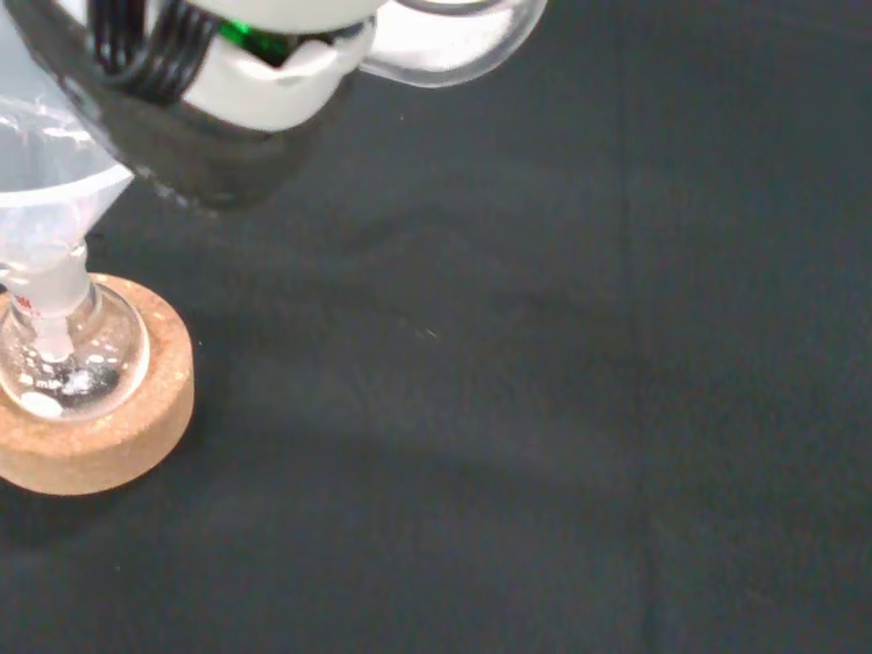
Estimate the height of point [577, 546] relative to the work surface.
0.0 centimetres
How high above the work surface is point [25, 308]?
7.8 centimetres
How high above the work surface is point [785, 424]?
0.0 centimetres
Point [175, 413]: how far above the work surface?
2.2 centimetres
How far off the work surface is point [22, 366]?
5.1 centimetres
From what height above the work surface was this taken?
29.4 centimetres
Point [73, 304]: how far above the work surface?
7.4 centimetres
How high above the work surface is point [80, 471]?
1.8 centimetres
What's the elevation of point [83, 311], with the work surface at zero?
6.6 centimetres
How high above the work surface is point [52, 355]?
5.5 centimetres
